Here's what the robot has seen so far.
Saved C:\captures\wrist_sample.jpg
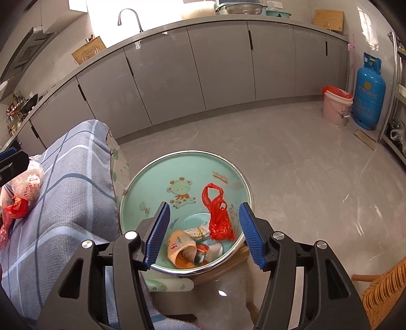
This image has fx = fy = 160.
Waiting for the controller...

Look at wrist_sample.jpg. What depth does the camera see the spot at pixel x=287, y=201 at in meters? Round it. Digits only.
0.59
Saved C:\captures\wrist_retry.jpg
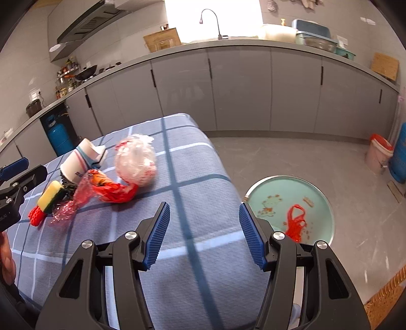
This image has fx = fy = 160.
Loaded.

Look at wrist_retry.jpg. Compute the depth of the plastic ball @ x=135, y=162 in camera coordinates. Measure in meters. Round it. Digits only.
0.21
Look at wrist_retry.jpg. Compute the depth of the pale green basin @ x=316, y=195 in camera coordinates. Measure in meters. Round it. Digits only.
0.30
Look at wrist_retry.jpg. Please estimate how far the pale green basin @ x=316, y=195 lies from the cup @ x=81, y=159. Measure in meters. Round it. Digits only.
0.53
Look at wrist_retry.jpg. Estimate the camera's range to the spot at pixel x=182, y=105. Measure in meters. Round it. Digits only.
1.13
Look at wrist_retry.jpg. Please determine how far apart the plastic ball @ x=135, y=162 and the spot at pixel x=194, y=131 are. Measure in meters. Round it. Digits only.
0.20
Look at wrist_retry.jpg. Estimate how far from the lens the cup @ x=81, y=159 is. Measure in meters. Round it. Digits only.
0.25
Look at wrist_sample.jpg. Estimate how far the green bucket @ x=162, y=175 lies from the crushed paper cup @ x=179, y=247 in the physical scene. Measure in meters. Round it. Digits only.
0.15
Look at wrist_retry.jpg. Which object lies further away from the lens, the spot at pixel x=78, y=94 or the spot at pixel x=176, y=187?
spot at pixel x=78, y=94
